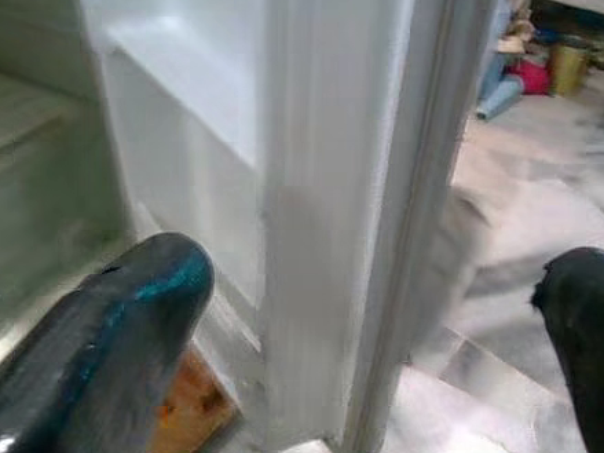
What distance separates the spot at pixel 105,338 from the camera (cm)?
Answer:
6.9 cm
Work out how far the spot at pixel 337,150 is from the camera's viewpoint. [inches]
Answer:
15.6 in
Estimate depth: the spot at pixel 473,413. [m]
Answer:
0.982 m
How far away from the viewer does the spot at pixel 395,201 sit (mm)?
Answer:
427 mm
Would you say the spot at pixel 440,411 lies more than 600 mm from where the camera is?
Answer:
Yes
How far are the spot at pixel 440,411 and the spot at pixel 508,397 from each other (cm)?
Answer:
13.8 cm
